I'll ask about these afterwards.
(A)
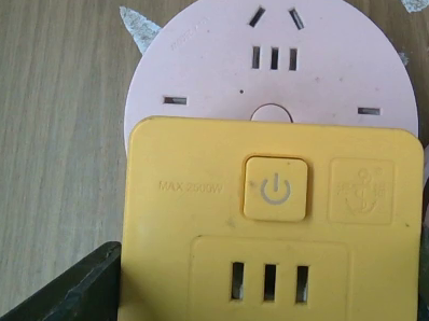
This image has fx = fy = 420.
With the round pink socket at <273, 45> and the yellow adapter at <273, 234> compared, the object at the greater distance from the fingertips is the round pink socket.
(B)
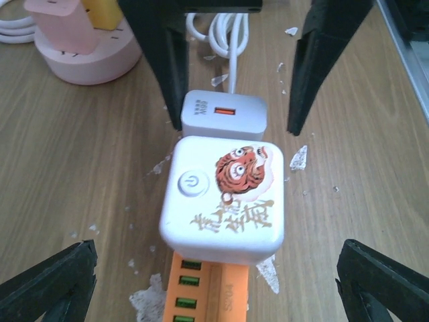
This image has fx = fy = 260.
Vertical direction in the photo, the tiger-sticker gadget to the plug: up.
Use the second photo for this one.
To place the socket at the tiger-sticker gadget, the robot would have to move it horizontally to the right in the image.
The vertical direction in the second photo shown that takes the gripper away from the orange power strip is up.
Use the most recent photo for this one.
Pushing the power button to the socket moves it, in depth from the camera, farther
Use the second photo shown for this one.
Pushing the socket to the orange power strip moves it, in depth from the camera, closer
